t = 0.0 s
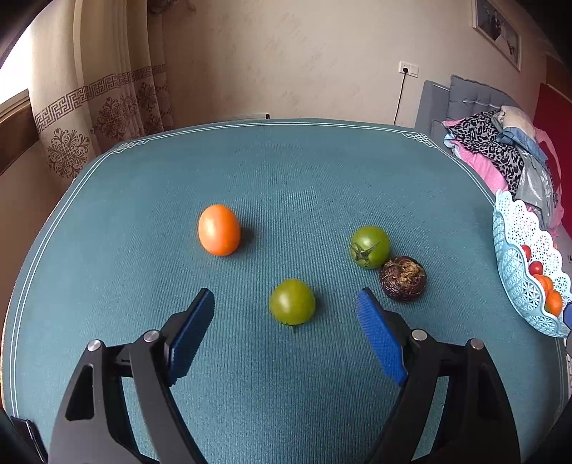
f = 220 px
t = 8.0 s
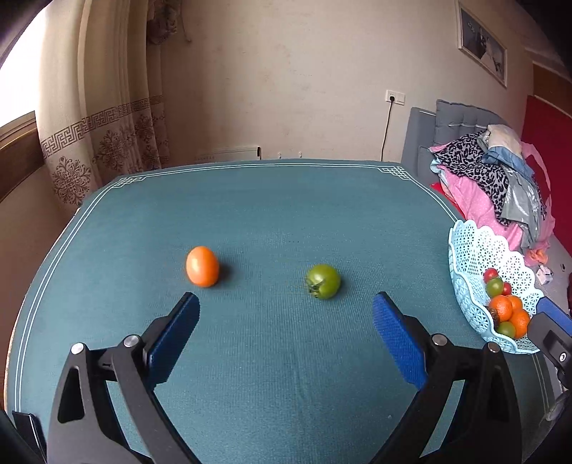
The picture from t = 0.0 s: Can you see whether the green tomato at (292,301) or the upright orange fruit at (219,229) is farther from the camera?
I'd go with the upright orange fruit.
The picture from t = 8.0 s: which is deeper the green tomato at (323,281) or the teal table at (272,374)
The green tomato, by depth.
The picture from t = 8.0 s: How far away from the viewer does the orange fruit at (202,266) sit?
Its depth is about 8.1 inches.
